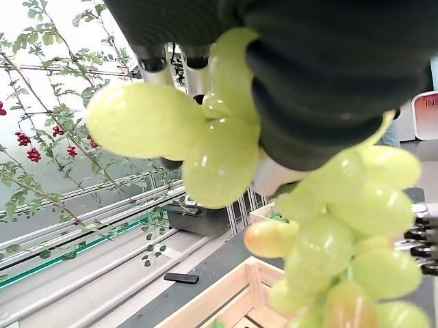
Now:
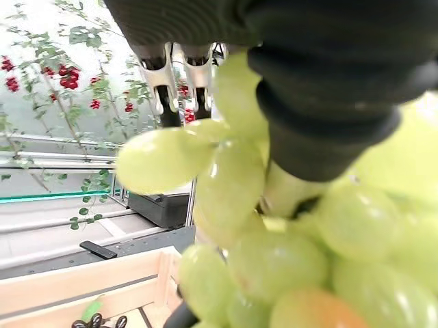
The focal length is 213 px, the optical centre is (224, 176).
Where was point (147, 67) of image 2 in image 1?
on the gripper
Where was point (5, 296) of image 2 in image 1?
out of view
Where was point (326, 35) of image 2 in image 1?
on the gripper
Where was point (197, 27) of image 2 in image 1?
on the gripper
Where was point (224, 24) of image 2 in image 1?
on the gripper
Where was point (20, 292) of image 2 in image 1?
out of view
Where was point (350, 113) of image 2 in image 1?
on the gripper
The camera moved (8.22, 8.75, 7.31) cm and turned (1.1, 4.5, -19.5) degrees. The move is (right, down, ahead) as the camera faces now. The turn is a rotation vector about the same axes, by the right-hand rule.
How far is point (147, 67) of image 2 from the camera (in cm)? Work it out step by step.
Match in image 1: it moves with the camera, so can't triangulate
Estimated depth ≈ 11.1 cm
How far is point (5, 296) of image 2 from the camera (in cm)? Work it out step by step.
Match in image 1: out of view, so can't triangulate
Estimated depth ≈ 31.5 cm
